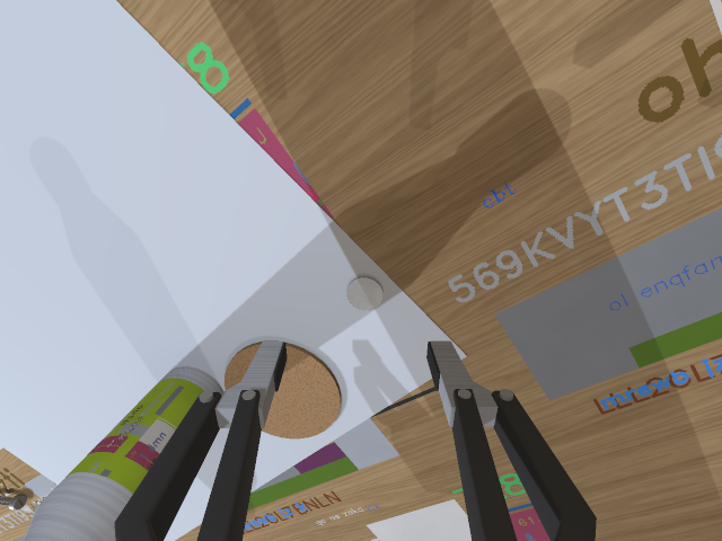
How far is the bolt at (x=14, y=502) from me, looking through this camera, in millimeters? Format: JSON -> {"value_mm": 415}
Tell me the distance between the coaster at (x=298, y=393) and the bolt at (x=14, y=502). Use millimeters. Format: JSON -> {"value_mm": 402}
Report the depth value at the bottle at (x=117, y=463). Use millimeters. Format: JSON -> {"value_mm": 223}
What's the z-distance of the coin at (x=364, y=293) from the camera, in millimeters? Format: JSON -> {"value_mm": 251}
